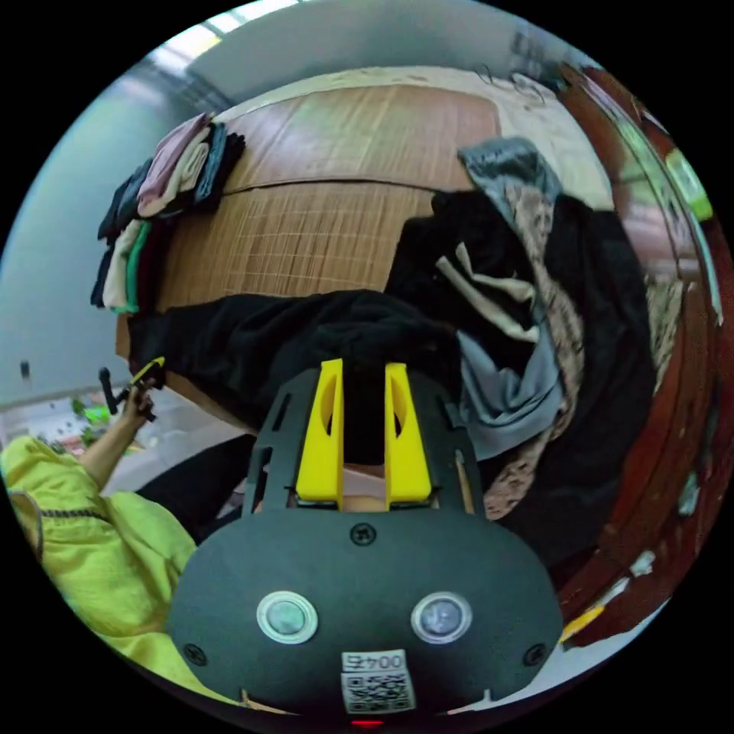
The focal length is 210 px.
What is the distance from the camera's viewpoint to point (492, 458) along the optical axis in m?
0.35

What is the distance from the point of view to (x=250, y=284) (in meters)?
0.46

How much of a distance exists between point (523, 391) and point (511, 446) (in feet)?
0.34

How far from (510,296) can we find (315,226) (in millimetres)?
426

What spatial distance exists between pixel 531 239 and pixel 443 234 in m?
0.16

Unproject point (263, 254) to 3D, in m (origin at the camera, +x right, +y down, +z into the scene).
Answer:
(-0.264, -0.291, 0.445)

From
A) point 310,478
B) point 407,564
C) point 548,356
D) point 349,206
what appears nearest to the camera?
point 407,564

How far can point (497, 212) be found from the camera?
288 mm

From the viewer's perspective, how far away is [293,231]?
0.42 m

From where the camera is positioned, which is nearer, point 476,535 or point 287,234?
point 476,535

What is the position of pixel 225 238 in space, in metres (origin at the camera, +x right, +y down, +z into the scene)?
(-0.417, -0.387, 0.465)

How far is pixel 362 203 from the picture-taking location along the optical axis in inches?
15.32

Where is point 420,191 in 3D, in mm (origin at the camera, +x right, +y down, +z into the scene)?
(108, -390, 360)

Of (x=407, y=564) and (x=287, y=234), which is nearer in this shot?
(x=407, y=564)

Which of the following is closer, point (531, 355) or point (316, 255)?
point (531, 355)

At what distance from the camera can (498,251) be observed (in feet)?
0.94

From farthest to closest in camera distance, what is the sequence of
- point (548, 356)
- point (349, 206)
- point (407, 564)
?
point (349, 206)
point (548, 356)
point (407, 564)

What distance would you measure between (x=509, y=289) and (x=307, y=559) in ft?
1.27

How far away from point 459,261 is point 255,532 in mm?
385

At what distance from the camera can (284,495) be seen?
58mm

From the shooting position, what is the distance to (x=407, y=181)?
0.36 meters

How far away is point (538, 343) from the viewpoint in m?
0.28

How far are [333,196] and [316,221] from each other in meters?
0.07
